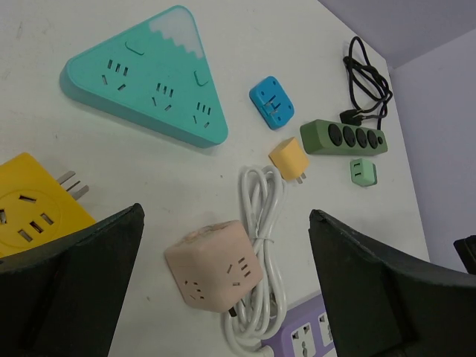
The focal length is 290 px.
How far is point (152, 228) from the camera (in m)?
0.26
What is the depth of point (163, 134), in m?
0.28
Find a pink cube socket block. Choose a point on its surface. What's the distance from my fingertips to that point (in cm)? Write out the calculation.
Where the fingertips would meet: pixel (225, 215), depth: about 14.9 cm
Pink cube socket block: pixel (216, 264), depth: about 22.4 cm
Ahead = object depth - fingertip depth = 22.4 - 14.9 = 7.5 cm
Right of the fingertips: about -1.0 cm
Down from the fingertips: about 4.7 cm
Distance = sqrt(ahead^2 + right^2 + down^2) = sqrt(7.5^2 + (-1.0)^2 + 4.7^2) = 8.9 cm
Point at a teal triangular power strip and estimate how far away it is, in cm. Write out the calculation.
Location: (148, 82)
Opposite edges: (92, 107), (210, 71)
Span in the image = sqrt((210 - 92)^2 + (107 - 71)^2) = 123 px
Real span: about 11.4 cm
Depth = focal length * real span / span in the image = 290 * 11.4 / 123 = 26.9 cm
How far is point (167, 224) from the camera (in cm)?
26.7
